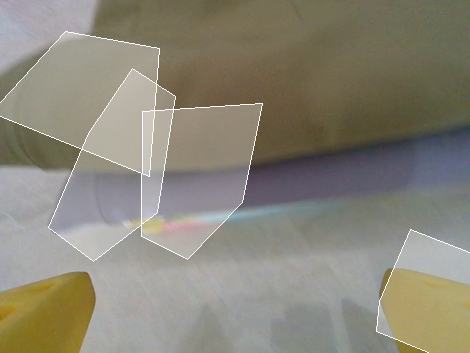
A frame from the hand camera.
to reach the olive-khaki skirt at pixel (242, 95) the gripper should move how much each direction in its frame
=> Right by 0.2 centimetres, up by 5.5 centimetres, forward by 2.6 centimetres
